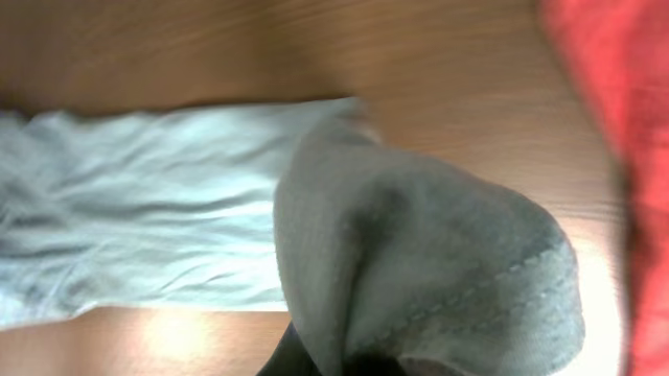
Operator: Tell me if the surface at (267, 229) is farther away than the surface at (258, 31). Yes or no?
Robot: Yes
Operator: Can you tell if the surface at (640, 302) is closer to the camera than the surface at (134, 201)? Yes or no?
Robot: Yes
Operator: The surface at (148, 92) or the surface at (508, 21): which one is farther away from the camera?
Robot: The surface at (148, 92)
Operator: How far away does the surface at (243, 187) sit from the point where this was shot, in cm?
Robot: 27.3 cm
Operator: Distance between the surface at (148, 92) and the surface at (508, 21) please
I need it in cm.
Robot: 26.2 cm
